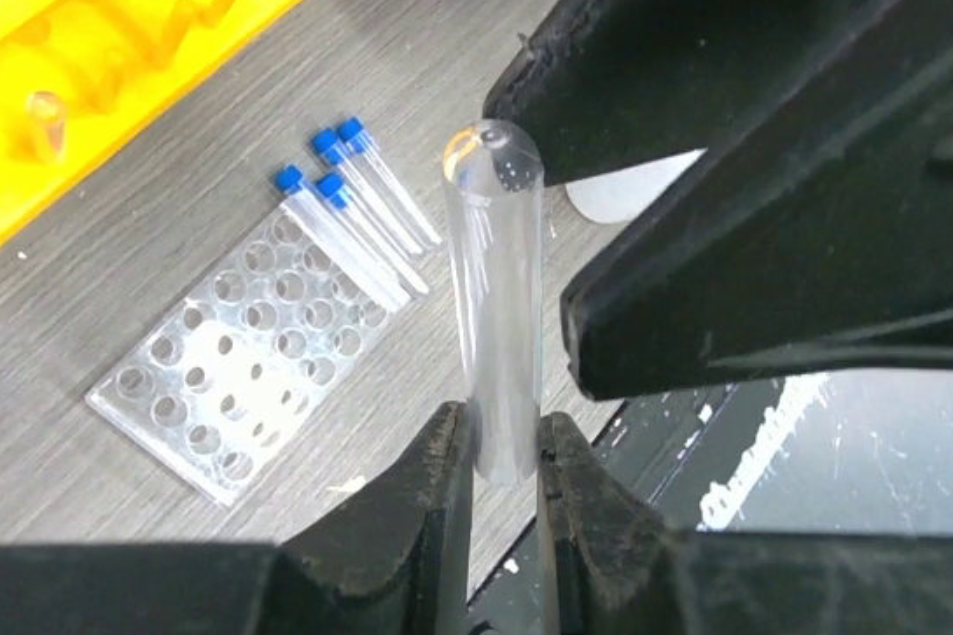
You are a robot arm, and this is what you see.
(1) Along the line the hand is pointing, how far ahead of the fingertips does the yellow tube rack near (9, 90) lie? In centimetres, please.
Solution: 19.3cm.
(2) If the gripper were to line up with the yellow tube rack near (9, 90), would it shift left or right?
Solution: Left.
